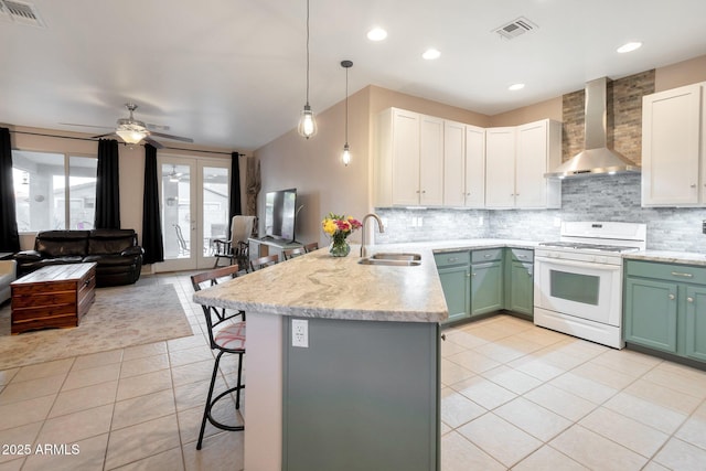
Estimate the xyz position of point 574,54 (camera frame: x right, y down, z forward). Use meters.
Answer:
(2.12, -1.73, 3.17)

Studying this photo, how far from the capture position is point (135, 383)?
2.58 m

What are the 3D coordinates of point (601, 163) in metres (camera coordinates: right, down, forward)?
(2.59, -0.75, 3.46)

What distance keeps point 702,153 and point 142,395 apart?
5.02 meters

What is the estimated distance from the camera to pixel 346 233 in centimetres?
284

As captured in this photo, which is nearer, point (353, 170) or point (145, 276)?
point (353, 170)

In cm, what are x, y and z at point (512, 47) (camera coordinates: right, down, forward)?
(147, -173, 306)

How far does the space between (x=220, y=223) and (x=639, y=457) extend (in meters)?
7.98

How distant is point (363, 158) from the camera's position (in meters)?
3.97

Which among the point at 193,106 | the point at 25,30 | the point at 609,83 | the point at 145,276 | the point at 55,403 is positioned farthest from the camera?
the point at 145,276

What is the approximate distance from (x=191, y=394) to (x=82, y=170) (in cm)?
639

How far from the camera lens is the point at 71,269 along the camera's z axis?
14.2 ft

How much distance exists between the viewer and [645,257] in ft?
9.78

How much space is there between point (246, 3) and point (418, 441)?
9.76ft

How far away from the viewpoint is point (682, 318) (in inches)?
110

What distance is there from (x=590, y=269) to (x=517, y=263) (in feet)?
2.63

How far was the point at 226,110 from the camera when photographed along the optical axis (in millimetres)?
5023

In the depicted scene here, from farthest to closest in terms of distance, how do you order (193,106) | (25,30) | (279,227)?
1. (279,227)
2. (193,106)
3. (25,30)

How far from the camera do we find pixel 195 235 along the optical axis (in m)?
7.73

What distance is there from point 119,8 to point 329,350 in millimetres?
3017

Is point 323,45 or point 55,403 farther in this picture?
point 323,45

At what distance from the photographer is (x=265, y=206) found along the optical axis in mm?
7078

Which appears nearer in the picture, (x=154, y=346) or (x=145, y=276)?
(x=154, y=346)
